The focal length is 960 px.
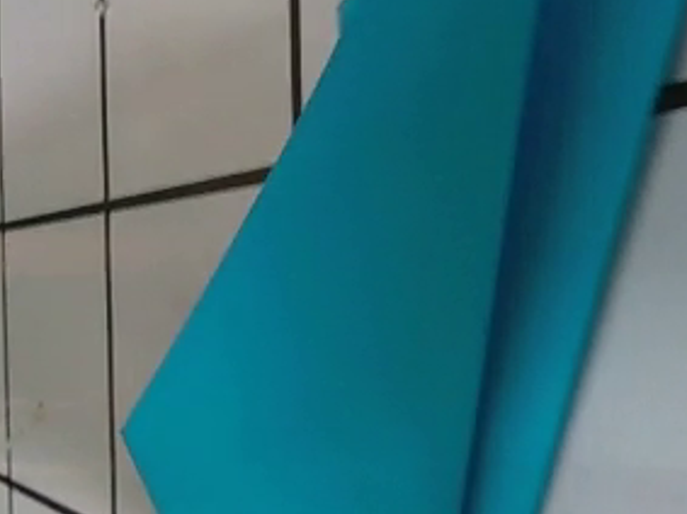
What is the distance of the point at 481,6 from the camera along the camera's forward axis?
4.97 inches

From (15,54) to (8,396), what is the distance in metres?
0.130

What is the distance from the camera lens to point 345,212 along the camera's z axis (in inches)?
4.91

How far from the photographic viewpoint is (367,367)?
131mm

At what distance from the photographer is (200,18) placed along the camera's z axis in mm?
239

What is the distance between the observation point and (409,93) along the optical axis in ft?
0.408

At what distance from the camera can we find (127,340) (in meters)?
0.273

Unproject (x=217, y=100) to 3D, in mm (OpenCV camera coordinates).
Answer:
(-31, -38, 232)

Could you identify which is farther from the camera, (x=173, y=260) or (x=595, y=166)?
(x=173, y=260)

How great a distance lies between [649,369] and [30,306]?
0.836 feet

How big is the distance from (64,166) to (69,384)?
0.072m

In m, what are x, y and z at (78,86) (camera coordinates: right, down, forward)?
(-0.084, -0.054, 0.302)

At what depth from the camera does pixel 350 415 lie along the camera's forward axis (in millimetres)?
132

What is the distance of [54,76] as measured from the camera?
0.317 metres

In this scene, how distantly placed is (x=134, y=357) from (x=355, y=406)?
15.1cm

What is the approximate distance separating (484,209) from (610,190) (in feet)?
0.067

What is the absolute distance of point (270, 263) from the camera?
4.84 inches

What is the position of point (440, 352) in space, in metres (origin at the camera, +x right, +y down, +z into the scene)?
(0.013, 0.014, 0.136)
